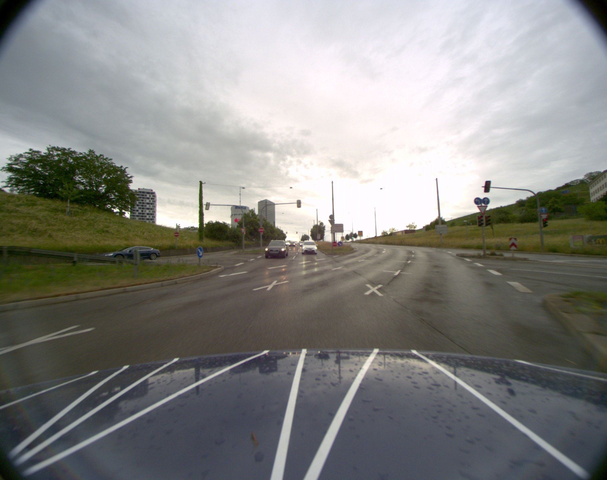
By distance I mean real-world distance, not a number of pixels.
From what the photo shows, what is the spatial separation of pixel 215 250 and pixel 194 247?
4.46m

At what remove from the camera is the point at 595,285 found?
24.0ft

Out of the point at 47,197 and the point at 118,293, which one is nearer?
the point at 118,293

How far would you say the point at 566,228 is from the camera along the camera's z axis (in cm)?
3864

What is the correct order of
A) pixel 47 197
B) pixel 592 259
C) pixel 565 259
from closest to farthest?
pixel 592 259 → pixel 565 259 → pixel 47 197

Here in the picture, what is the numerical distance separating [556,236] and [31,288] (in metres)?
52.9

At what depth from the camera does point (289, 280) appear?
897 cm

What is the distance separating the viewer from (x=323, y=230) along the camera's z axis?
254 feet

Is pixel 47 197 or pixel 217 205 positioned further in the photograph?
pixel 47 197

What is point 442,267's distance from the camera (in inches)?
511

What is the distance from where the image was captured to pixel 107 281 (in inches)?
308

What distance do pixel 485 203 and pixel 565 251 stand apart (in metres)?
10.9

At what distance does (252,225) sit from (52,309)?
58543 mm

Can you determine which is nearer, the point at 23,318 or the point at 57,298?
the point at 23,318

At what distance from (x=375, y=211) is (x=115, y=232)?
64.9 meters

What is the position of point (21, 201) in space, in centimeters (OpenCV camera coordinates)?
(-3245, -466, 2444)

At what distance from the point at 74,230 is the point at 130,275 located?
21.3 m

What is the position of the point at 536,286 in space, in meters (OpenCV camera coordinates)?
(7.81, 1.50, 7.19)

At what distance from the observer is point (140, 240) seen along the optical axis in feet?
82.3

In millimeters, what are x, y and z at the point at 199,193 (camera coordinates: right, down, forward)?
(-17260, -7955, 35052)

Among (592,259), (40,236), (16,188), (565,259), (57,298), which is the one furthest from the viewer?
(16,188)

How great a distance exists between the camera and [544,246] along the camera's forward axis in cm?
2126

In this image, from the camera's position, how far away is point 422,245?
131ft
